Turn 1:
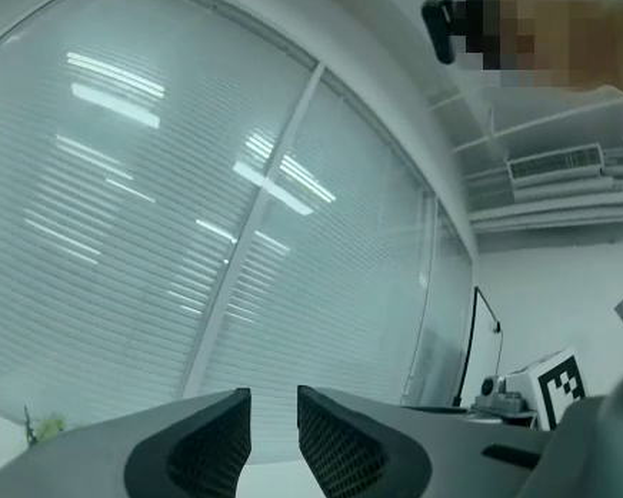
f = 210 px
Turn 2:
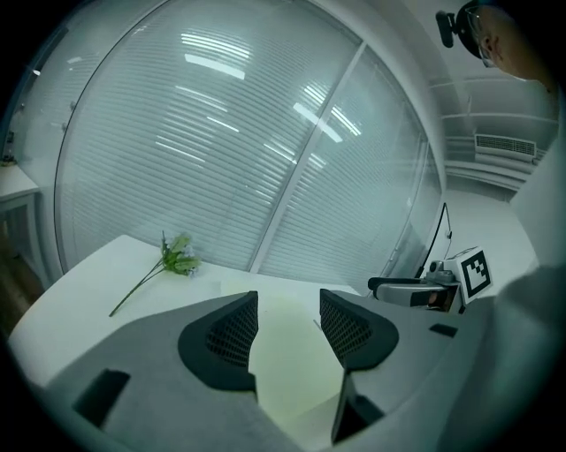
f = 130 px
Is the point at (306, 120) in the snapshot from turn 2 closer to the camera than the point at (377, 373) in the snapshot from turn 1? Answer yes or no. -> yes
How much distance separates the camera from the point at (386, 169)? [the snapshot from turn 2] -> approximately 670 mm
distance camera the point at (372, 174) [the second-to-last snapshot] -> approximately 993 mm
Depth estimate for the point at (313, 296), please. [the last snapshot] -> approximately 538 mm
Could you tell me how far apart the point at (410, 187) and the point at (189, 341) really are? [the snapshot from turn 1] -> approximately 1323 mm
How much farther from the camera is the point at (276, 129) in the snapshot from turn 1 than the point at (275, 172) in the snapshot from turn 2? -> 210 mm
